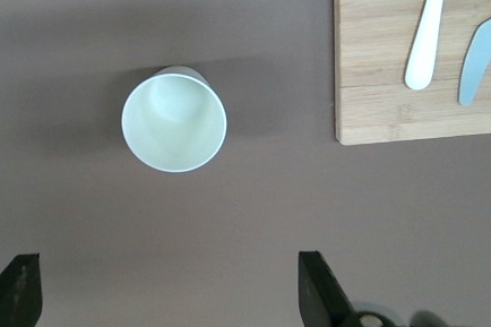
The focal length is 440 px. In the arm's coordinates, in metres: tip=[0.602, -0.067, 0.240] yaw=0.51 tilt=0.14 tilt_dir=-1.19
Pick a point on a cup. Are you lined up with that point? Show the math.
Cup: at (174, 123)
Where the gripper would land: (188, 100)
Error right in the image ≈ -0.012 m
Error up in the image ≈ -0.020 m
Image right, in the arm's axes = (cos(yaw), sin(yaw)) = (cos(0.51), sin(0.51)) = (0.873, 0.488)
Image up, in the arm's axes = (-sin(yaw), cos(yaw)) = (-0.488, 0.873)
Move = error right * image right + error up * image up = -0.012 * (0.873, 0.488) + (-0.020) * (-0.488, 0.873) = (-0.001, -0.023) m
New position = tip + move = (0.602, -0.067) + (-0.001, -0.023) = (0.601, -0.090) m
Length of the move = sqrt((-0.001)^2 + (-0.023)^2) = 0.023 m
Lined up (within 0.02 m)? 0.023 >= 0.02, so no
